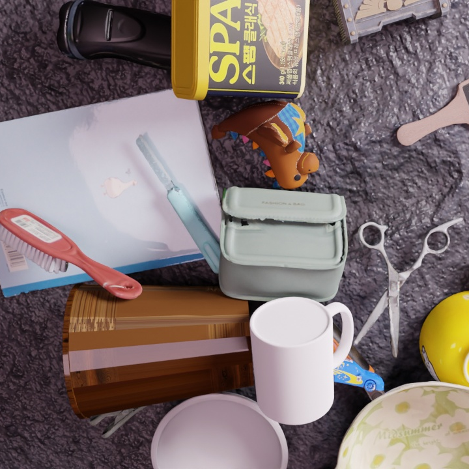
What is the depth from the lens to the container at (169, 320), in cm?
60.0
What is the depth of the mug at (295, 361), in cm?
56.0
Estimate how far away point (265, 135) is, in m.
0.558
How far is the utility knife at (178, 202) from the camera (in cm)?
60.6
